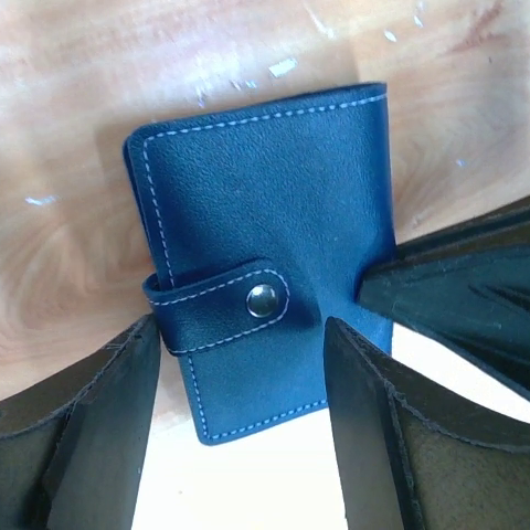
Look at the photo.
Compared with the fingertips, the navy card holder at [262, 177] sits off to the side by 6 mm right.
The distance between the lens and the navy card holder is 132 mm.
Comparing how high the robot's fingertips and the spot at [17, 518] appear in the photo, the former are higher.
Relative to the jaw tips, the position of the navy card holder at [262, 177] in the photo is higher.
